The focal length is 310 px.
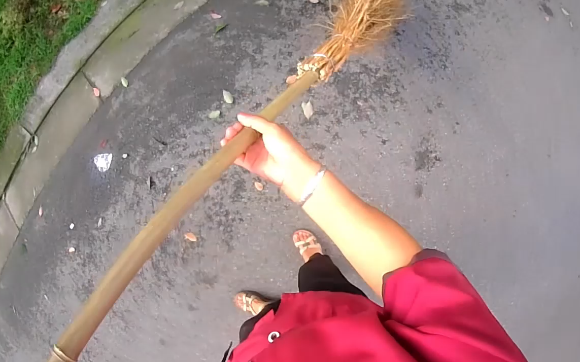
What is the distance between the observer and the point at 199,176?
36.5 cm

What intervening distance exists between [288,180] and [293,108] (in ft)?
3.073

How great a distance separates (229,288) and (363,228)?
1.066 meters

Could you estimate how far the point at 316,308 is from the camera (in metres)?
0.468

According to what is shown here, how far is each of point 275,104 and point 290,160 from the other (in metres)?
0.130

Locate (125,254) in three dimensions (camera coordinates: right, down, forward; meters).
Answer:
(-0.169, 0.069, 0.281)

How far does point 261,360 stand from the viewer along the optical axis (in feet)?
0.926

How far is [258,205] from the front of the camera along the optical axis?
4.306 feet

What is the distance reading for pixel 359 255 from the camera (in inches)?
14.86

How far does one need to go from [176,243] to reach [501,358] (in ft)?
4.364

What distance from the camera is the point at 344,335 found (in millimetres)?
260

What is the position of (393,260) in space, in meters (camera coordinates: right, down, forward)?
(0.125, 0.095, 0.357)

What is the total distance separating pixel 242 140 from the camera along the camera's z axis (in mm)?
430

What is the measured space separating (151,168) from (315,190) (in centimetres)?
112.3

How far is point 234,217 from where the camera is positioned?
1.294 meters

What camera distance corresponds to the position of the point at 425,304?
251 mm

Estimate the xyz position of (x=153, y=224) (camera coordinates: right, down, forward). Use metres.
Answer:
(-0.148, 0.044, 0.313)
